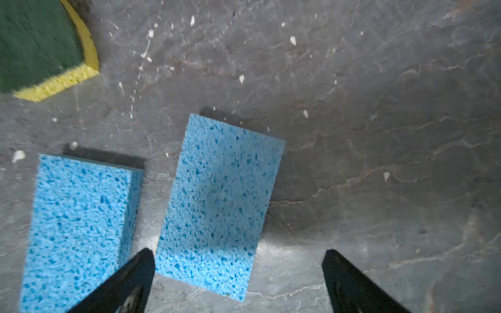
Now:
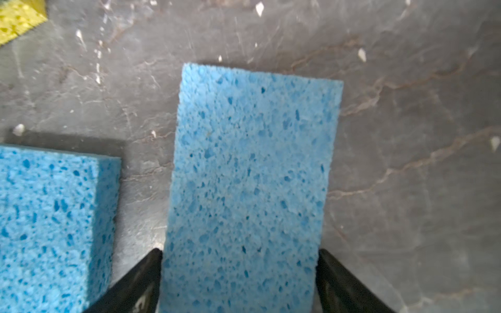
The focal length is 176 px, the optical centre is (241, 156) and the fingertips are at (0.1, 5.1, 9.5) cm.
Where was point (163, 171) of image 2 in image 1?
[172, 180]
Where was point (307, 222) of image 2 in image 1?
[253, 224]
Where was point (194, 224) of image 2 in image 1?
[183, 215]
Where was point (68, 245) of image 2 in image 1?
[108, 226]
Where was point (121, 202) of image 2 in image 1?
[142, 200]
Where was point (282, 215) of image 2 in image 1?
[238, 217]
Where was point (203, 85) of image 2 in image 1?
[201, 128]
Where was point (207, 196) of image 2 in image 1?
[194, 198]
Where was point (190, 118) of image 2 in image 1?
[190, 147]
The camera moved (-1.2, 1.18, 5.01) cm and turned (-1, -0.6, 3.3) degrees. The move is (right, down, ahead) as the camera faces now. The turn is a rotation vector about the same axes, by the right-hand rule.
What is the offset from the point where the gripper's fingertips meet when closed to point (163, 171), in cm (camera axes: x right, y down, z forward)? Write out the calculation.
Match in image 1: (172, 180)
Lens distortion: small, but non-square pixels can throw off triangulation
Depth by eye ~ 10.2 cm
Right of the camera = (x - centre x) * depth / focal length = (163 - 241) * 10.2 / 176 = -4.5 cm
Down from the camera = (y - centre y) * depth / focal length = (171 - 156) * 10.2 / 176 = 0.9 cm
Offset = (right, down, depth) - fingertips = (-4.5, 0.9, 10.2) - (0.1, 5.1, 9.5) = (-4.6, -4.2, 0.7) cm
Between the fingers? no
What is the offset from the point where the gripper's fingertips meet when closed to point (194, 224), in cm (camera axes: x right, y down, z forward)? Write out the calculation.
Match in image 1: (183, 215)
Lens distortion: small
Corrected for the turn = (183, 215) rotated by (1, 0.6, -3.3) degrees = (189, 215)
Shift in y = 215 - 224 = -9 px, too small to triangulate
Depth by eye ~ 8.2 cm
Right of the camera ~ -2.2 cm
Down from the camera ~ 3.0 cm
Offset = (right, down, depth) - fingertips = (-2.2, 3.0, 8.2) - (0.1, 5.1, 9.5) = (-2.3, -2.1, -1.3) cm
Between the fingers? no
